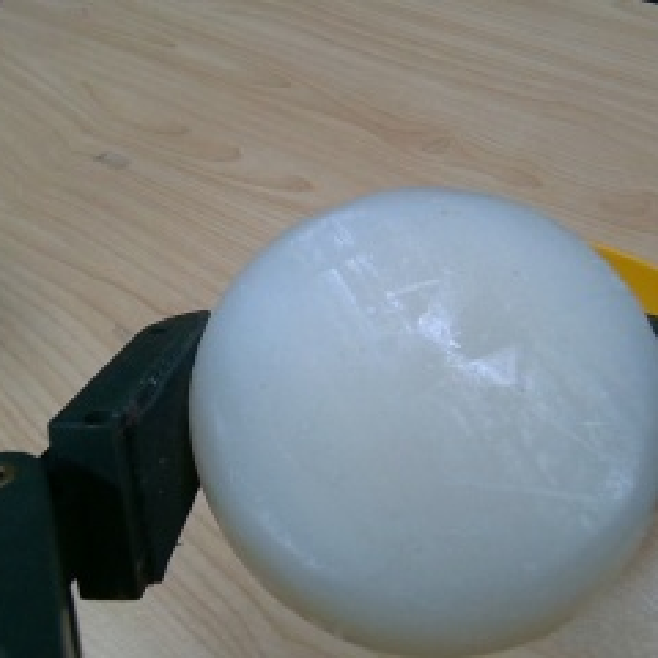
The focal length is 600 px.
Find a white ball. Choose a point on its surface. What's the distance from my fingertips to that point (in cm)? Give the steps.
Where the fingertips would meet: pixel (413, 363), depth ≈ 11.2 cm
White ball: pixel (434, 418), depth ≈ 7.1 cm
Ahead = object depth − fingertip depth = 7.1 − 11.2 = -4.1 cm
Right of the fingertips ≈ -0.1 cm
Down from the fingertips ≈ 0.4 cm
Straight-line distance = √(ahead² + right² + down²) = √((-4.1)² + (-0.1)² + 0.4²) = 4.1 cm
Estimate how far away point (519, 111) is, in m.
0.316
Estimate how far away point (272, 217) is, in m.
0.288
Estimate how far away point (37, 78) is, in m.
0.382
